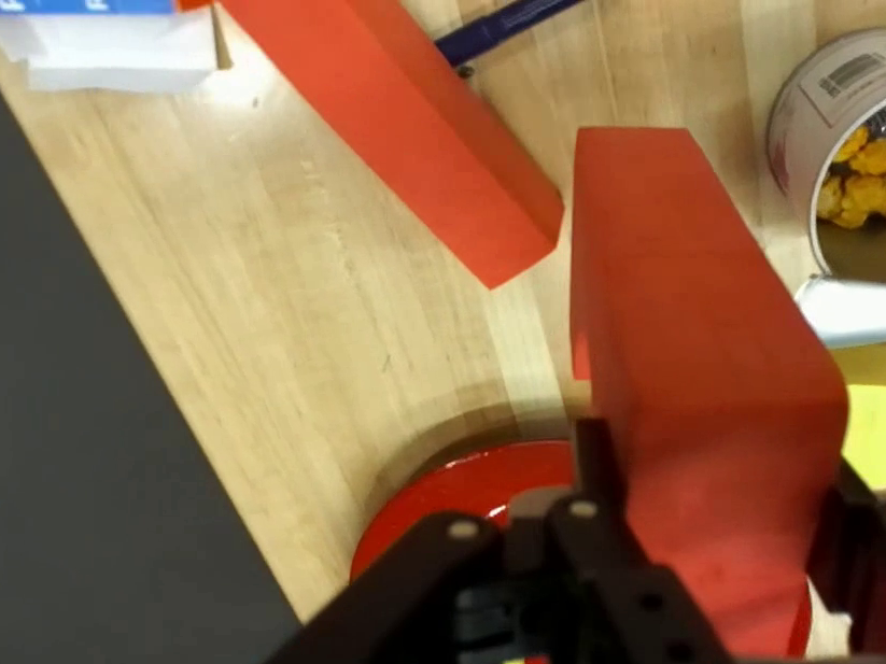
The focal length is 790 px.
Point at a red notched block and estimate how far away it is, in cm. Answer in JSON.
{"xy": [350, 50], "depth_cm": 27.0}
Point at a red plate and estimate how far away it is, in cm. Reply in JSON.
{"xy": [475, 485], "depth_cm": 40.9}
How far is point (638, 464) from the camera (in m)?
0.13
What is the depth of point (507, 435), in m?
0.41
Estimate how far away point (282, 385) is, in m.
0.41
